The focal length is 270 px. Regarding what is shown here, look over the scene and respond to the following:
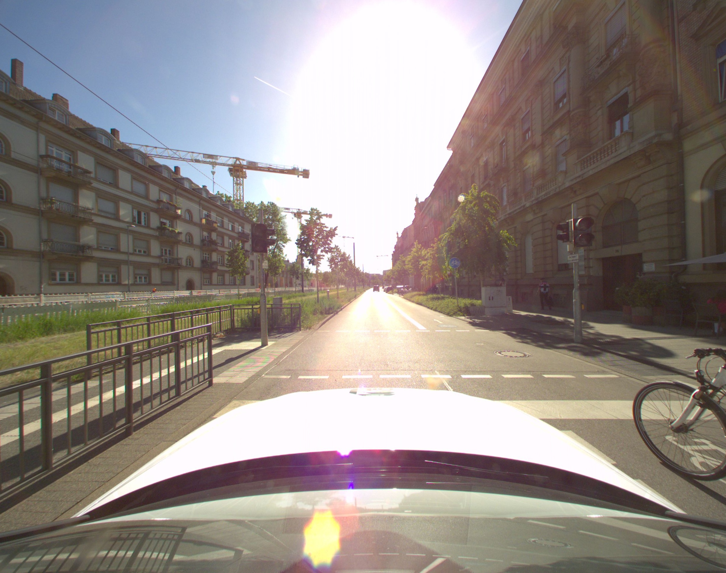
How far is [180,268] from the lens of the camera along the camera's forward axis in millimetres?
34346

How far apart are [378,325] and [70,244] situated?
93.8ft

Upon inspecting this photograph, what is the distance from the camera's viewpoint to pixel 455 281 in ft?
114

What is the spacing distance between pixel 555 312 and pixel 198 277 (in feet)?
138

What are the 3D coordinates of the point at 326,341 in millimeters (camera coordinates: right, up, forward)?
(-1176, -1585, 7683)

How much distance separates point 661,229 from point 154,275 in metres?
41.0

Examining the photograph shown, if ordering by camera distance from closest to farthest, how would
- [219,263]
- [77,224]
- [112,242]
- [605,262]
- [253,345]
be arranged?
[253,345], [605,262], [77,224], [112,242], [219,263]

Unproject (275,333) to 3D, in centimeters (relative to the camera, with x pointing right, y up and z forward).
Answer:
(-309, -160, 902)

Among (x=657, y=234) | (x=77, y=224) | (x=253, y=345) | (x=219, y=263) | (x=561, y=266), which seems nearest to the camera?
(x=253, y=345)

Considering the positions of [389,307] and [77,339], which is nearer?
[77,339]

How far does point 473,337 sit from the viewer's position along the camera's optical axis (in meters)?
8.25

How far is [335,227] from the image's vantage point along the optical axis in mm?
17004

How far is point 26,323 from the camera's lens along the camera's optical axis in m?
10.3

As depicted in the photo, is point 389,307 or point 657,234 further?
point 389,307

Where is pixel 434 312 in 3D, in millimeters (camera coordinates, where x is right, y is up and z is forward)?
(4075, -1655, 16817)

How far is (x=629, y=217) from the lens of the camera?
11.3 meters

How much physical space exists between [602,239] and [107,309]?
24847 millimetres

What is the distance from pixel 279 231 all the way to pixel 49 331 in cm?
5612

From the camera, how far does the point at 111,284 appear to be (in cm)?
2602

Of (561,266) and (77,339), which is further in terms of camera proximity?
(561,266)

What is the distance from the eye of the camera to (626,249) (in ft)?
37.1

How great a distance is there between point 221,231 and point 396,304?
1412 inches

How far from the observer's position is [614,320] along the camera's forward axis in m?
10.0
